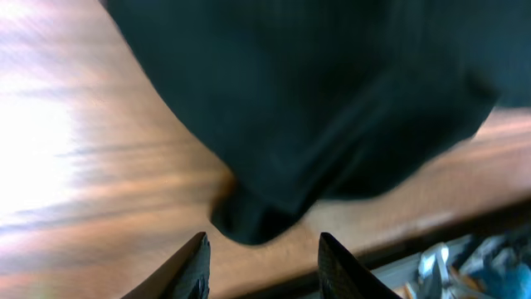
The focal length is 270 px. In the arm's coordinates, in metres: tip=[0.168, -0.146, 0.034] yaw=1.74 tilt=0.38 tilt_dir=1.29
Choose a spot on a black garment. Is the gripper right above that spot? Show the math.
Black garment: pixel (327, 90)
Going straight down, the gripper lands at: (230, 163)
Offset right in the picture ≈ 0.050 m
Offset up in the picture ≈ 0.031 m
Picture right, in the arm's axes = (cos(yaw), sin(yaw)) = (cos(1.74), sin(1.74)) = (-0.168, 0.986)
Picture up, in the arm's axes = (-sin(yaw), cos(yaw)) = (-0.986, -0.168)
Move = offset right × picture right + offset up × picture up = 0.050 × (-0.168, 0.986) + 0.031 × (-0.986, -0.168) = (-0.039, 0.044) m
Target = tip + move = (0.168, -0.146) + (-0.039, 0.044) = (0.129, -0.102) m
Distance to move = √((-0.039)² + 0.044²) = 0.059 m
Lined up (within 0.02 m)? 0.059 ≥ 0.02, so no
